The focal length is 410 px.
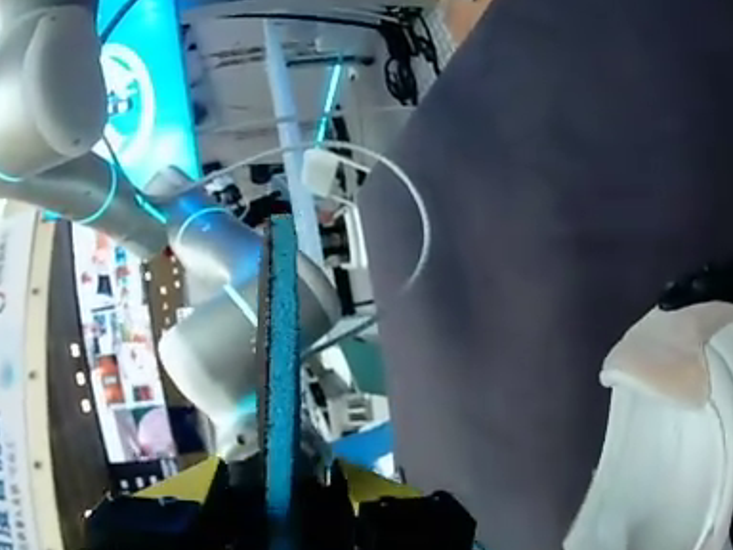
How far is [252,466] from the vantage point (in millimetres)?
245

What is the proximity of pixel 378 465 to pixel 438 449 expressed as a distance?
67.0cm

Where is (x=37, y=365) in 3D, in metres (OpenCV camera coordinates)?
(-5.462, 1.477, 4.999)

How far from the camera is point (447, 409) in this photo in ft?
2.014

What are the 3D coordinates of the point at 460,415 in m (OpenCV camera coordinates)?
(0.147, 0.203, 0.566)

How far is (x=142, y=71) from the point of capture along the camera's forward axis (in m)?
1.166

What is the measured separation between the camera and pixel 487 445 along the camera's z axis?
0.482 m

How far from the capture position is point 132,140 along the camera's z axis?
121.9 cm

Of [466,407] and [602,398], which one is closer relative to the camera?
[602,398]

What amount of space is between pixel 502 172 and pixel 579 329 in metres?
0.170

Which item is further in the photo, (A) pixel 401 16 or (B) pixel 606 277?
(A) pixel 401 16

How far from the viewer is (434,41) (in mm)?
1843

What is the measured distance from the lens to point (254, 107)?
4119mm

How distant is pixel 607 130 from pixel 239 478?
0.350 metres

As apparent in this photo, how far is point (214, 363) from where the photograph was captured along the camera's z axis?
1.178 ft

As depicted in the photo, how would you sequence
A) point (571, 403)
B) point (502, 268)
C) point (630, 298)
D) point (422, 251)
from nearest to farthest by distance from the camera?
1. point (630, 298)
2. point (571, 403)
3. point (502, 268)
4. point (422, 251)

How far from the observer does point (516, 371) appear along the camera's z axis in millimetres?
414

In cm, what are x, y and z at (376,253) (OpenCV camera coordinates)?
(2.4, -4.9, 90.5)

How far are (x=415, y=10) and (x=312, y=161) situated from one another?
111.8 cm

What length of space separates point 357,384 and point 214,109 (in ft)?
12.802

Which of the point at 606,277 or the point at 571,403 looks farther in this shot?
the point at 571,403

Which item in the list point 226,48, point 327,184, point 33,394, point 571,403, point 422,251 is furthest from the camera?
point 33,394

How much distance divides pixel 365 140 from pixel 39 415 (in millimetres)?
6603
